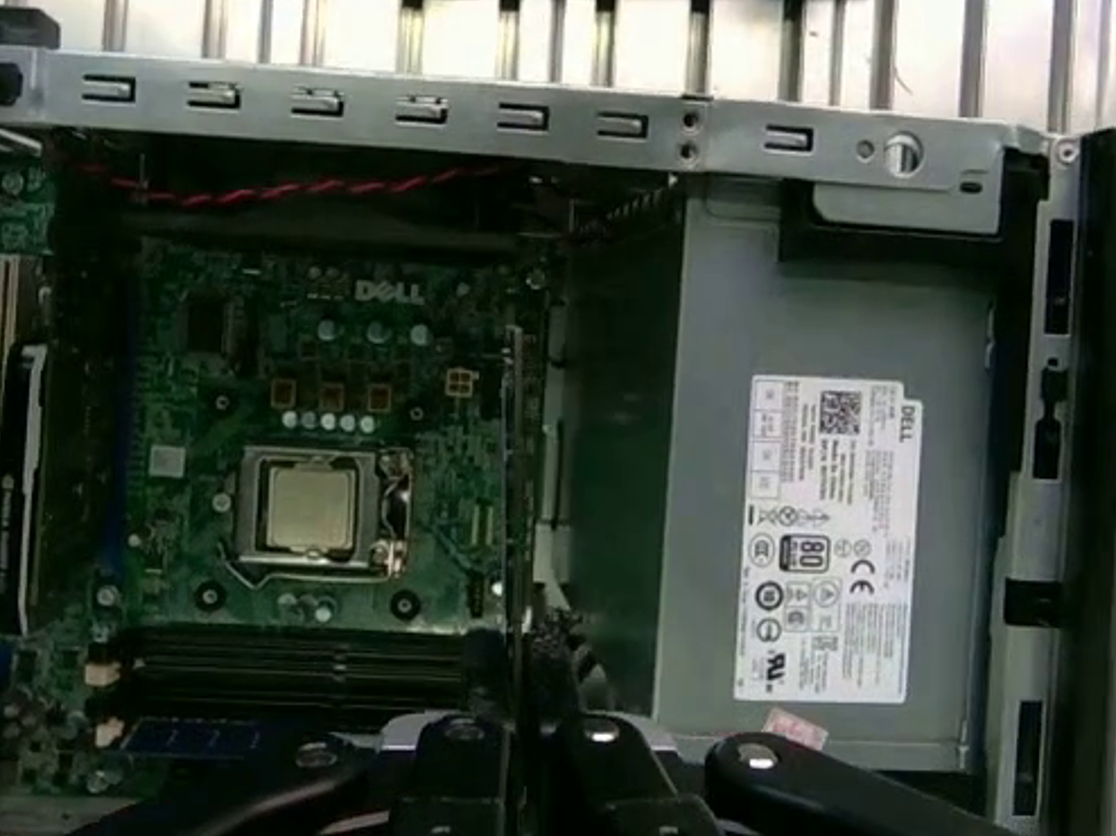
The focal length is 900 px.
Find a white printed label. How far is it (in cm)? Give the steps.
Location: (834, 446)
Edges: (820, 701), (837, 381)
Size in the image = √((837 - 820)² + (701 - 381)²) = 320 px
True size ≈ 7.7 cm
Distance = focal length × true size / size in the image = 900 × 7.7 / 320 = 21.7 cm
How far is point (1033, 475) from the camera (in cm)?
20.6
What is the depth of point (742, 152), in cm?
19.9
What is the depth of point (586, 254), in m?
0.332
